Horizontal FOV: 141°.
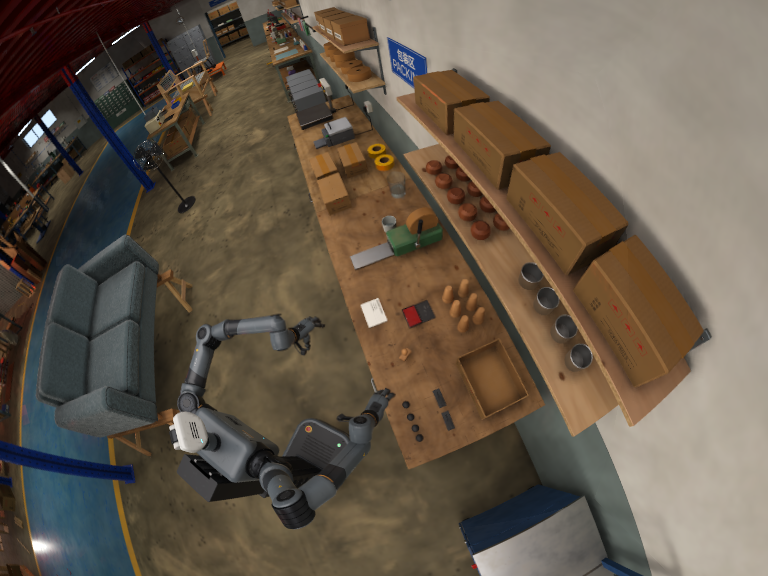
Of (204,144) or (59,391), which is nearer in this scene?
(59,391)

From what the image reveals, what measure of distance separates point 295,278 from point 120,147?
408.4 cm

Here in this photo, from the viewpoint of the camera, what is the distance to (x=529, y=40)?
0.571 metres

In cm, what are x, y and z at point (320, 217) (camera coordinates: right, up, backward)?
(-42.3, 46.9, -200.9)

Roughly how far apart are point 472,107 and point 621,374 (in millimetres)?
794

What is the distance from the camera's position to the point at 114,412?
4.352ft

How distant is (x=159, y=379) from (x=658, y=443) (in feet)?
11.945

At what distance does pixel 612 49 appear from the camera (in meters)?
0.373

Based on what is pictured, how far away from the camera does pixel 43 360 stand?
3.995ft

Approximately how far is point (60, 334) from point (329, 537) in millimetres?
2531

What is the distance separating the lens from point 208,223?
3426mm

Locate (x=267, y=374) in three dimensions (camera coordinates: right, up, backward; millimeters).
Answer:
(-963, -715, -2385)

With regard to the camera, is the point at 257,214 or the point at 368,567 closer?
the point at 368,567

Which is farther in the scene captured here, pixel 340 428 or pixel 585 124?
pixel 340 428

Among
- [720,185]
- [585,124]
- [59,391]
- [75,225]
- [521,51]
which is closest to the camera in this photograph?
[720,185]

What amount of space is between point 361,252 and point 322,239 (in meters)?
1.310

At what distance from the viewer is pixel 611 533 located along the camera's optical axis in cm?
85.8

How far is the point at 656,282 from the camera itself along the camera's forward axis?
449 millimetres

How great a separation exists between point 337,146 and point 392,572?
3.305 m

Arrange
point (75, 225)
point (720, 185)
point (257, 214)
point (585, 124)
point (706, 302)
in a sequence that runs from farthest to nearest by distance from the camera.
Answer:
point (75, 225)
point (257, 214)
point (585, 124)
point (706, 302)
point (720, 185)

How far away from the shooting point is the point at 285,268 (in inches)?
113.46

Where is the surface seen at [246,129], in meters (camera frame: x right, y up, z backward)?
(-2.359, 2.720, -4.511)

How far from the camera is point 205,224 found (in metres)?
3.428
